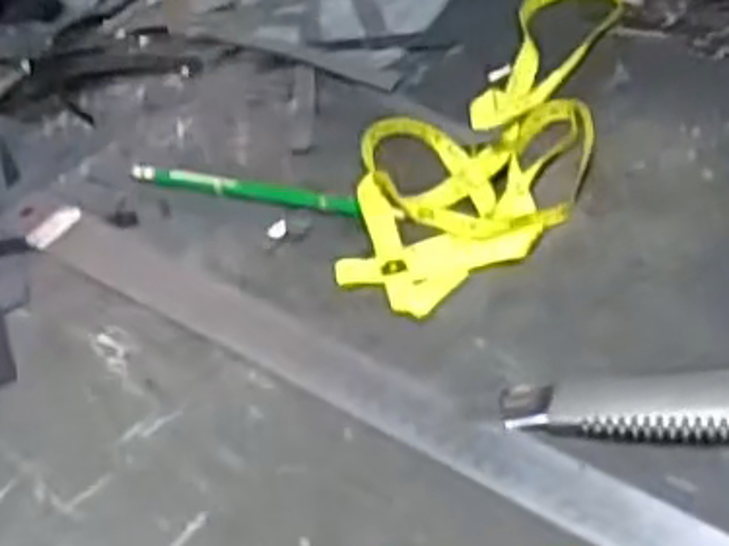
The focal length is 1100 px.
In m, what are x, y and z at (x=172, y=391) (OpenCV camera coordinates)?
(-0.087, 0.054, 0.515)

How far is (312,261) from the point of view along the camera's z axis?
1.803ft

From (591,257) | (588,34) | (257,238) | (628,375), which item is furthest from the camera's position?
(588,34)

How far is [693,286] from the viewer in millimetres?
490

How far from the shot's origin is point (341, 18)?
0.688m

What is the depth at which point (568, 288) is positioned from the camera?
502mm

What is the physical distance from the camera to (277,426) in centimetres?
48.6

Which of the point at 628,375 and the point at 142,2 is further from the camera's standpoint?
the point at 142,2

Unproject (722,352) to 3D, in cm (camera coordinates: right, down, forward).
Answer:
(15.3, 3.4, 45.7)

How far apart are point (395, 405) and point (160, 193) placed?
0.668 ft

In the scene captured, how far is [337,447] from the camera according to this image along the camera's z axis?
47.1 centimetres

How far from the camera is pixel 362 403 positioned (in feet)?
1.582

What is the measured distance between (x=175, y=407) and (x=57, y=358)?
0.075 meters

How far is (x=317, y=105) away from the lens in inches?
25.30

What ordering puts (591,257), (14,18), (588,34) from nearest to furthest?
(591,257), (588,34), (14,18)

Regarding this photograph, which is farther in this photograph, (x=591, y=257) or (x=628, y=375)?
(x=591, y=257)

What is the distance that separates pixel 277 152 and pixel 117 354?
14.7cm

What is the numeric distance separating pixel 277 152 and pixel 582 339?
22.0cm

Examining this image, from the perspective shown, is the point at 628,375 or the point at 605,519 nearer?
the point at 605,519

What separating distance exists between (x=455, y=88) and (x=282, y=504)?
0.279 metres

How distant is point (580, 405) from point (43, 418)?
9.63 inches

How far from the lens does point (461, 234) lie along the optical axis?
0.534 metres

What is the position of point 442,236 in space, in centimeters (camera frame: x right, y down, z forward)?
(3.8, -1.8, 53.6)
